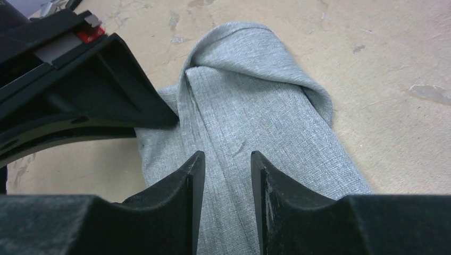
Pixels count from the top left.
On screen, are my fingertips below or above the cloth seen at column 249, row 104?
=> below
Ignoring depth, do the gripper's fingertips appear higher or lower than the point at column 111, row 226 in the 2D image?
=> higher
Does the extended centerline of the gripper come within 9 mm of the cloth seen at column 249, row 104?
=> no
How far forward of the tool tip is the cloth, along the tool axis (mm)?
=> about 56 mm
